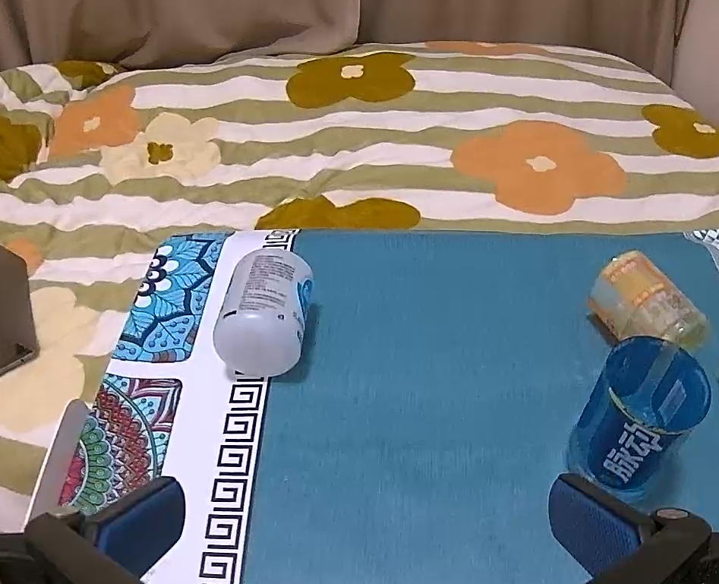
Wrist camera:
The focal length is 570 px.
quick q: the spot at pixel 187,381 farther from cam than the spot at pixel 273,68? (Y/N) N
I need to know which of the spot at pixel 601,315 and the spot at pixel 113,89 is farther from the camera. the spot at pixel 113,89
Measure the straight-line distance from the spot at pixel 113,89 to the spot at pixel 187,381. ~108.9 cm
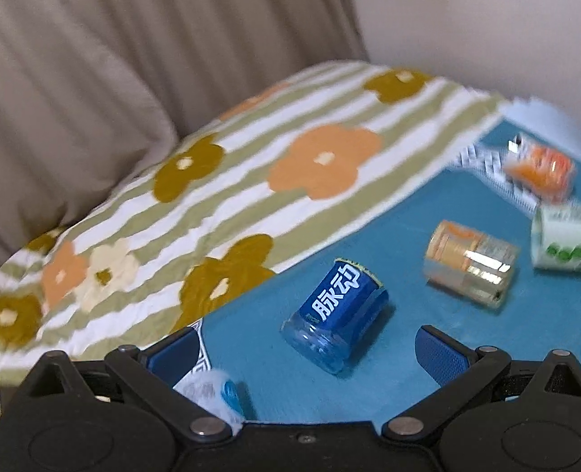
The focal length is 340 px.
quick q: the spot at pixel 448,151 farther from cam than the spot at pixel 198,135? (Y/N) N
I need to know which of the spot at pixel 507,339 and the spot at pixel 232,81 is farther from the camera. the spot at pixel 232,81
Measure the straight-line distance from the spot at pixel 140,341 to the spot at pixel 204,416. ~70.2 cm
